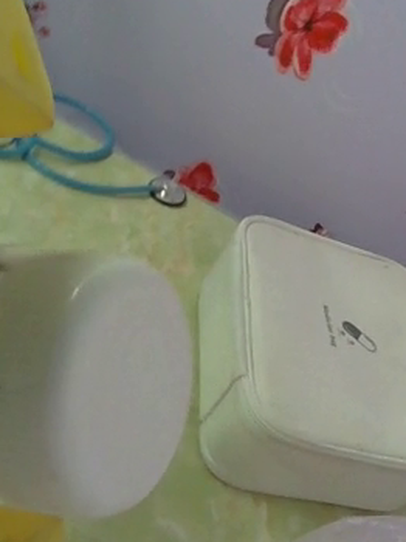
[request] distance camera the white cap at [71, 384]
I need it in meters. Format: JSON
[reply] {"result_m": 0.081}
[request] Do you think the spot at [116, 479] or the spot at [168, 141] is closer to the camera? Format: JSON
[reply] {"result": "spot at [116, 479]"}
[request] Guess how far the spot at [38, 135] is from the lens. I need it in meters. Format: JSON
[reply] {"result_m": 0.695}
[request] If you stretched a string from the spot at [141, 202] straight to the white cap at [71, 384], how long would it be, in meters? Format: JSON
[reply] {"result_m": 0.627}
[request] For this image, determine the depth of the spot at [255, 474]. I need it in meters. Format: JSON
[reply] {"result_m": 0.480}
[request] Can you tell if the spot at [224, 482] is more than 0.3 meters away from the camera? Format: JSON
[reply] {"result": true}
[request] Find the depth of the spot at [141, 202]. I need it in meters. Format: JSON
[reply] {"result_m": 0.699}
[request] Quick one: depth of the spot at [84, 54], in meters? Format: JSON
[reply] {"result_m": 0.761}
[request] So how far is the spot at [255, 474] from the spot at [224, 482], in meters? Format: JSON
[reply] {"result_m": 0.033}
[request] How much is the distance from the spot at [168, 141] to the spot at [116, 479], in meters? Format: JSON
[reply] {"result_m": 0.734}
